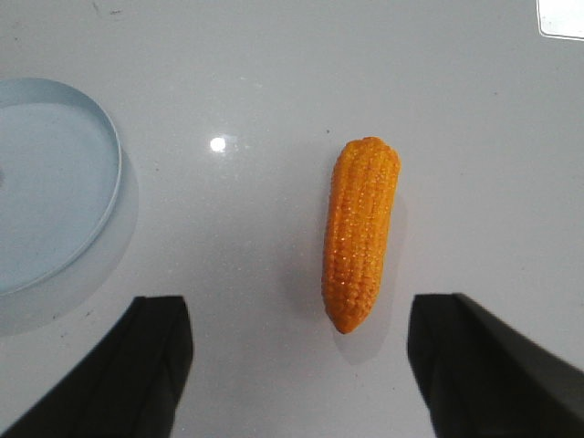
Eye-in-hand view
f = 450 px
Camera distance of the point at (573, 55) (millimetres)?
Maybe 393 millimetres.
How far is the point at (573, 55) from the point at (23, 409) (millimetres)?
Just about 503 millimetres.
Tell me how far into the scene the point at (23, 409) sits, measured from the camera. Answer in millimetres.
Looks like 290 millimetres.
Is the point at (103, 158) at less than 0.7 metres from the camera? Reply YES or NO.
YES.
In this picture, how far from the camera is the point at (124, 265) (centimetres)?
I'd say 33 centimetres.
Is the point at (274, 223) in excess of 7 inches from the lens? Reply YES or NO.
YES.
